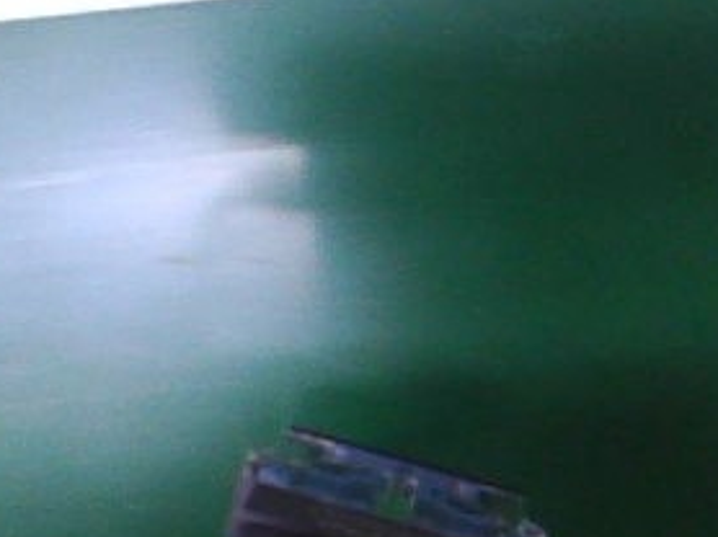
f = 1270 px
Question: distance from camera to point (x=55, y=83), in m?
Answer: 0.191 metres

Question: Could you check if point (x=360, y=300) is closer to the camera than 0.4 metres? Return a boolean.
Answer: True

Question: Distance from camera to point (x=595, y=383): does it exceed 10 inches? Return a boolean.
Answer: False

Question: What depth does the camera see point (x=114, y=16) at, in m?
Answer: 0.190 metres

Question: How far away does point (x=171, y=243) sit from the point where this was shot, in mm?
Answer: 193 millimetres

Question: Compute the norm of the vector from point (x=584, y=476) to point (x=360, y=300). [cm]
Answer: 4.4 centimetres

